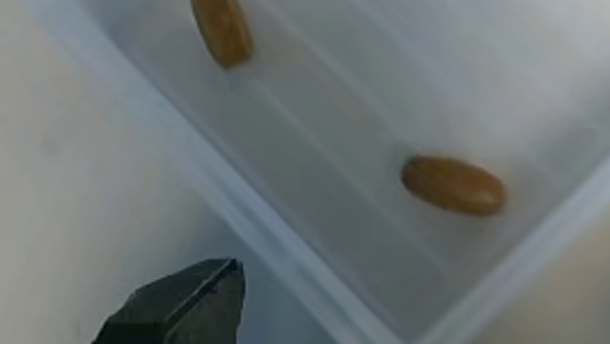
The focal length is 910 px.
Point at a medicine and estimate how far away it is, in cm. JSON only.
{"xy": [452, 184], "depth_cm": 17.1}
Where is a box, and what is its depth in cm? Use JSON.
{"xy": [400, 33], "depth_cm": 19.3}
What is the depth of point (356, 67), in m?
0.190
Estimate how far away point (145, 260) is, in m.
0.177
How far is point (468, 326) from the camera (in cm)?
17.0
